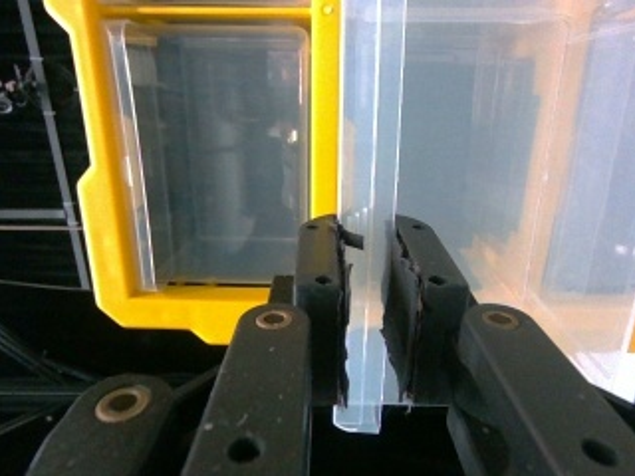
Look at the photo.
[request] If I'm looking through this camera, how far away is the spot at pixel (104, 193)? Report lengths in m. Tell me briefly.
[reply] About 0.19 m.
[request] Let me know the depth of the spot at pixel (316, 199). Report lengths in m. Tell me briefly.
[reply] Estimated at 0.19 m.
[request] From the camera, how far is the spot at pixel (72, 147)? Report lengths in m. Tell me briefly.
[reply] 1.74 m or so.
[request] How far does the spot at pixel (6, 379) sit from the spot at pixel (62, 165)? Report lengths in m. Tell me briefly.
[reply] ~0.87 m
[request] Compute the depth of the spot at pixel (536, 338) in camera coordinates. Report lengths in m. Answer in a sentence.
[reply] Its depth is about 0.07 m.
